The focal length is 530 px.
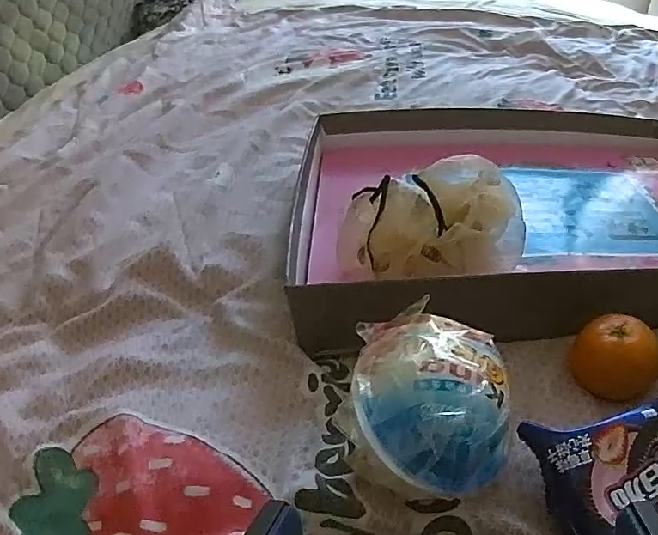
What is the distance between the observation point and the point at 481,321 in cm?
22.1

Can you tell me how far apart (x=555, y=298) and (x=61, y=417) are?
21.9 centimetres

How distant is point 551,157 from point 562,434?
28.8 cm

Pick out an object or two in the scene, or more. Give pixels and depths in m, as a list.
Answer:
- blue cookie packet (635,476): 0.135 m

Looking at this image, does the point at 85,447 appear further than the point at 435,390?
Yes

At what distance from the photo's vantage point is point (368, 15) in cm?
85.9

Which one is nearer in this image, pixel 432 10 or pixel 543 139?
pixel 543 139

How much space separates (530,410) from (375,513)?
79 millimetres

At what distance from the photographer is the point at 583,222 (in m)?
0.297

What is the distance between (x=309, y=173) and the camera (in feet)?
1.124

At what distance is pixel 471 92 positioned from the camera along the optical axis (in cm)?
51.9

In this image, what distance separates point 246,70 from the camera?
23.70 inches

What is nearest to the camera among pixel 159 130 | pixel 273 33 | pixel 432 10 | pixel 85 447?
pixel 85 447

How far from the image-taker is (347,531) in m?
0.150

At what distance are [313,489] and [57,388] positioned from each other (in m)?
0.139

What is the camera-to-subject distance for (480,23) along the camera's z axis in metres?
0.806

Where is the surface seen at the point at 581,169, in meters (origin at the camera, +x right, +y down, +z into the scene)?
(0.182, -0.079, 0.361)

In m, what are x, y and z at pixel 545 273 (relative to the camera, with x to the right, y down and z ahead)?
(0.088, 0.001, 0.207)
